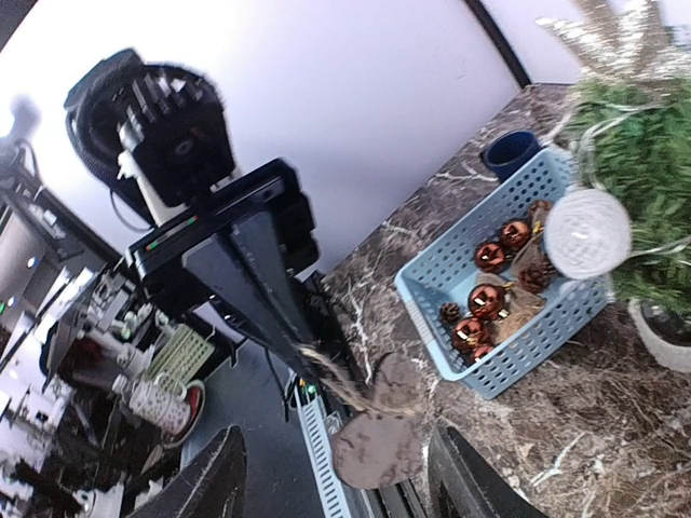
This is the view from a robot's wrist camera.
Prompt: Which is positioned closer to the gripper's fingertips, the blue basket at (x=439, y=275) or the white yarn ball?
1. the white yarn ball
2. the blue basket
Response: 1

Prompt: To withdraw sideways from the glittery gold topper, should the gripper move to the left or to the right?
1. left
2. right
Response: 1

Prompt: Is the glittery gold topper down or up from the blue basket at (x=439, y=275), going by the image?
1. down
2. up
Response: 2

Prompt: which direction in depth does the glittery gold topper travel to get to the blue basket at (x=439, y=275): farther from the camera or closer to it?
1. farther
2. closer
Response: 1

